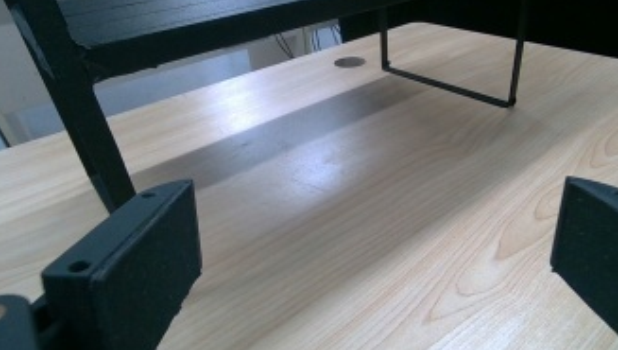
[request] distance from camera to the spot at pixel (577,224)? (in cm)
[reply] 8.6 centimetres.
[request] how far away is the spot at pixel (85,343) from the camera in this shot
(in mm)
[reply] 69 millimetres.
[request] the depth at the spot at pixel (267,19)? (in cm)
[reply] 25.9 centimetres.
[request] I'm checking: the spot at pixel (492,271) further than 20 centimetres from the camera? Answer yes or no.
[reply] Yes.
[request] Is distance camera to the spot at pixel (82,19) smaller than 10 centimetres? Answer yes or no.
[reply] No.
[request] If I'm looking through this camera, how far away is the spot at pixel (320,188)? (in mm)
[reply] 405 millimetres.
